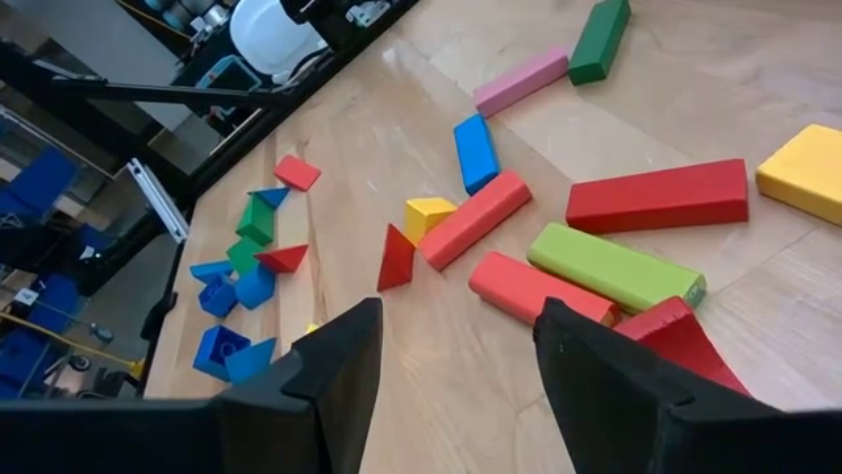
If the gripper were moved 4 inches forward, would its fingertips stop short of the green block at pixel (626, 275)?
No.
For reaching the red bar block at pixel (693, 195), does the green block at pixel (626, 275) go up or down in the picture?
up
Which sideways direction is toward the red bar block at pixel (693, 195) for the gripper, left or right?
right
Which side should the green block at pixel (626, 275) be moved toward, right or left in this photo, to come in line with the gripper?
left
